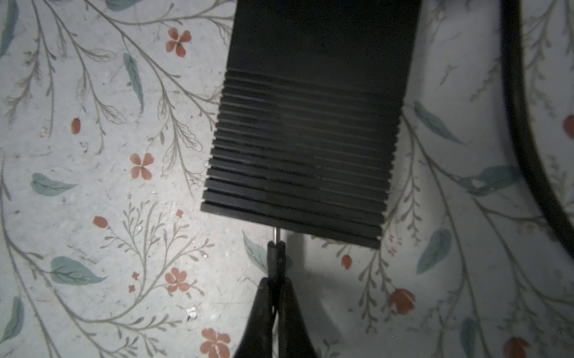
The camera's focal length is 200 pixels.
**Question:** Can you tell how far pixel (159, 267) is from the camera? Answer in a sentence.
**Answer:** Relative to the camera, pixel (159, 267) sits at a depth of 10.4cm.

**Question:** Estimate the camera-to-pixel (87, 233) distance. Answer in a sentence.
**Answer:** The depth of pixel (87, 233) is 10.7cm.

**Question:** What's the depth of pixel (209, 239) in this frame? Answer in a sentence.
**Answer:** The depth of pixel (209, 239) is 10.2cm.

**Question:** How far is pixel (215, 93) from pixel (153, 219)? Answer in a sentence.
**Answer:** A string stretched from pixel (215, 93) to pixel (153, 219) would measure 6.8cm.

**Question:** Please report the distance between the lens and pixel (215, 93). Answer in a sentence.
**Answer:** Pixel (215, 93) is at a depth of 10.2cm.

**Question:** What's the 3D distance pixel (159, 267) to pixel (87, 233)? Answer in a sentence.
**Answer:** Pixel (159, 267) and pixel (87, 233) sit about 4.3cm from each other.

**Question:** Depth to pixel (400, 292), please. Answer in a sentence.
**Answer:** The camera is separated from pixel (400, 292) by 9.5cm.

